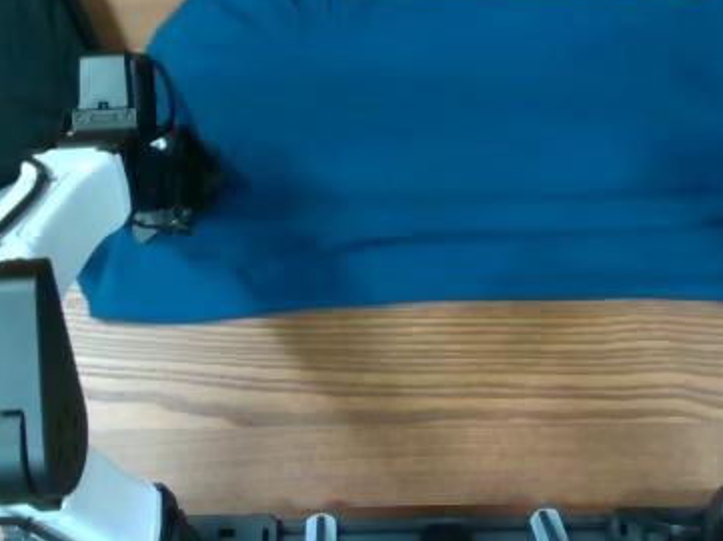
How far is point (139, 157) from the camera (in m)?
0.673
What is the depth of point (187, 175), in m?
0.828
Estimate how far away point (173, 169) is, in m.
0.798
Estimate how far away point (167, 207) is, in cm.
80.0
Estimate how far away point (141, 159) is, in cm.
67.5
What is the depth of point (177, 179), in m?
0.800
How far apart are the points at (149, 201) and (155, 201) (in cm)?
1.1
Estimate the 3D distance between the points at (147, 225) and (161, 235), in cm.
1.6
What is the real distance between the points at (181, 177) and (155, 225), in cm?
6.2
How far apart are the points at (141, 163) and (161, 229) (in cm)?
17.7
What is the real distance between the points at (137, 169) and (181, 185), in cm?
13.6
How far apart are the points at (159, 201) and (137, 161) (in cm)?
10.7
